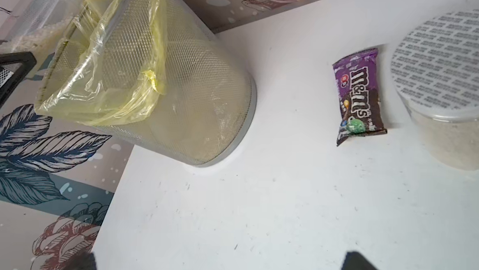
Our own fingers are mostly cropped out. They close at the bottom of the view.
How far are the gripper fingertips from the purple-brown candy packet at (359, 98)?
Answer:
Around 0.315 m.
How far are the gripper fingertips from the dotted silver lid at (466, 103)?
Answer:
Around 0.198 m.
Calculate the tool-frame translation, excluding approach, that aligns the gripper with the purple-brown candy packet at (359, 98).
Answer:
0.175 m to the right, 0.057 m down.
